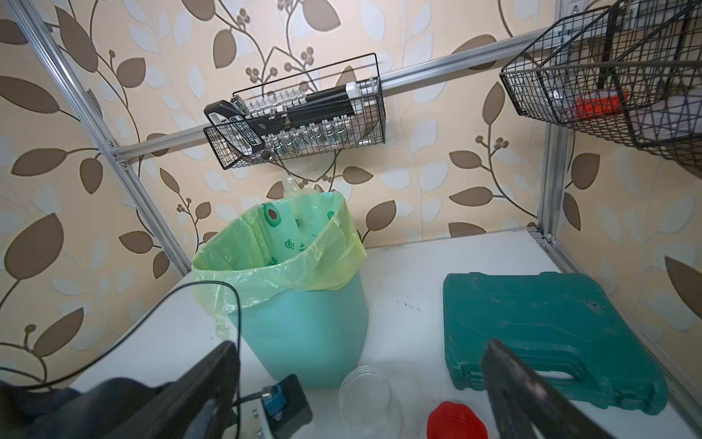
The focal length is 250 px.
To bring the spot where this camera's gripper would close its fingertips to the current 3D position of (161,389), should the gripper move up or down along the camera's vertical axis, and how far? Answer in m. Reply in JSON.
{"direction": "down", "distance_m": 0.057}

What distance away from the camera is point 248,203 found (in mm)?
773

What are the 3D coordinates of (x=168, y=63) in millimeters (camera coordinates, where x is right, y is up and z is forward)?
(-486, 363, 632)

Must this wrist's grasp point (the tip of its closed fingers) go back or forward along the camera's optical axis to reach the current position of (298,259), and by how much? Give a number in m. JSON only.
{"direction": "forward", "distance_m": 0.200}

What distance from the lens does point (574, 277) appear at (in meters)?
0.425

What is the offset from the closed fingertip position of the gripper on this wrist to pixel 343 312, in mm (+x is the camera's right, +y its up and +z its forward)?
(-21, -93, 293)

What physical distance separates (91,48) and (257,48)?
1.535 feet

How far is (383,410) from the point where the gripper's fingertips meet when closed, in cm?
23.8

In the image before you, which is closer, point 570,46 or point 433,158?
point 570,46

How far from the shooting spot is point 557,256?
550 millimetres

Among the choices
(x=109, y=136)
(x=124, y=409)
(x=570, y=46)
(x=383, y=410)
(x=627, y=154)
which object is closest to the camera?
(x=124, y=409)

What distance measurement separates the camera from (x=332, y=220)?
350 millimetres

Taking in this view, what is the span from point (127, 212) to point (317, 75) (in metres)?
0.735

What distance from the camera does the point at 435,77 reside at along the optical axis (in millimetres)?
570

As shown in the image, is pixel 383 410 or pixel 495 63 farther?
pixel 495 63

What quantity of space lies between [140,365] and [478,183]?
93.5 cm

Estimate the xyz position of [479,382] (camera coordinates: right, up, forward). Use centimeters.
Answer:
(17.5, -22.4, 35.2)

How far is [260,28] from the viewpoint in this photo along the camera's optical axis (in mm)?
568

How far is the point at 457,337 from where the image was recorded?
15.17 inches

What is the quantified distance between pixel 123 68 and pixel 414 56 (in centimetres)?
76.2

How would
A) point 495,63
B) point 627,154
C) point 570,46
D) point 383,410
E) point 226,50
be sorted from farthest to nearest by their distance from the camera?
point 226,50, point 495,63, point 570,46, point 627,154, point 383,410

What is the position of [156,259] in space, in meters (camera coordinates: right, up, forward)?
(-0.696, -0.144, 0.852)

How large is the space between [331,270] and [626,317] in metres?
0.490

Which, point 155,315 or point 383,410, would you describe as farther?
point 155,315

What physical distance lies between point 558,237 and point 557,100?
1.243 feet

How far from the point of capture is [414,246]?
70.3 cm

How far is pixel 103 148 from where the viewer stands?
740 mm
